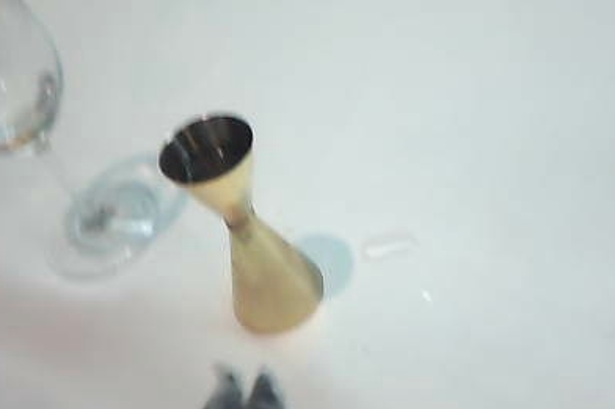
- If the hand keeps moving straight where it points, how far until the fingertips are level with the jigger at 278,285? Round it.
- Approx. 20 centimetres.
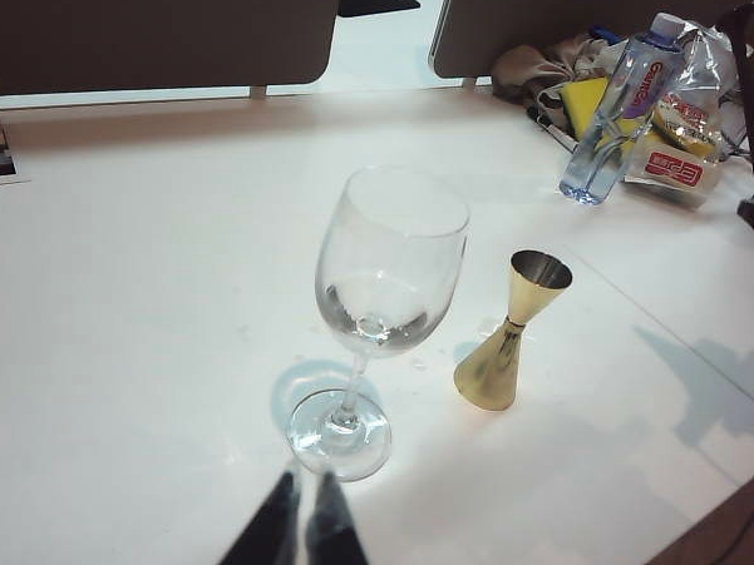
- If the hand keeps moving straight where it points, how far until the fingertips are level with the jigger at 484,377? Round it.
- Approx. 28 centimetres.
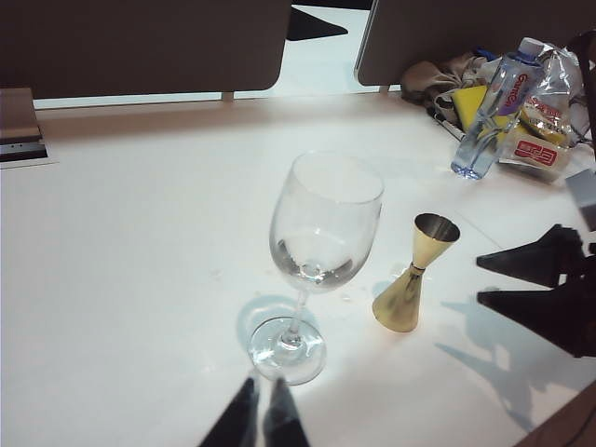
- If the hand keeps moving straight where it points, how far until the fingertips are level with the jigger at 396,306? Round it.
- Approx. 29 centimetres.
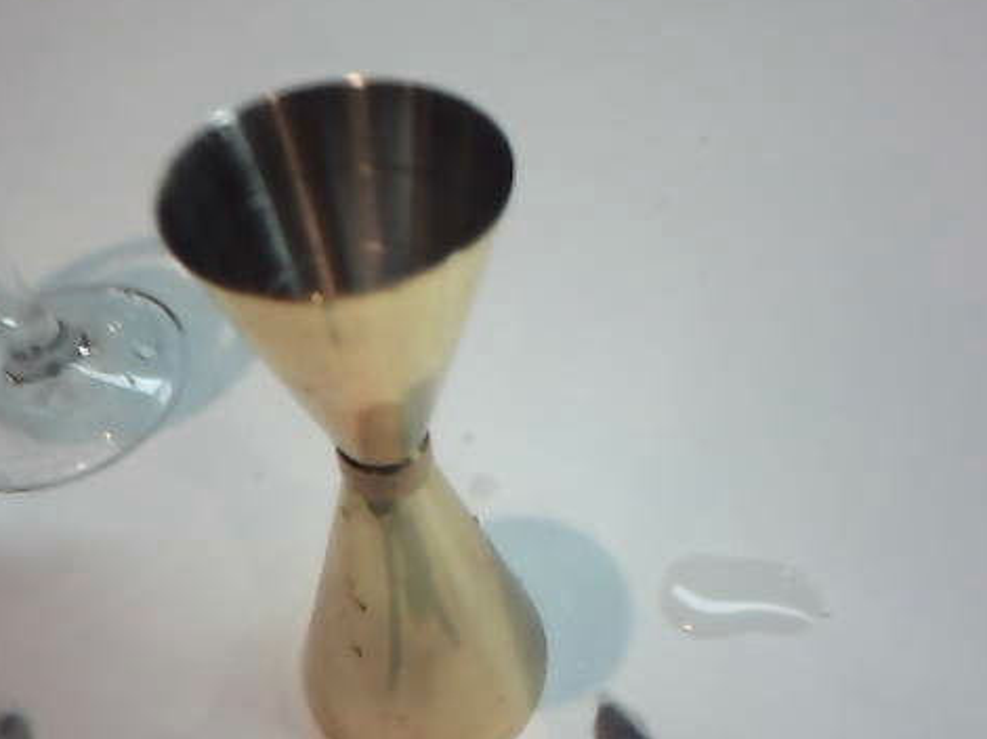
- If the hand keeps moving straight where it points, how far until the fingertips are level with the jigger at 334,208? Round it.
- Approx. 6 centimetres.
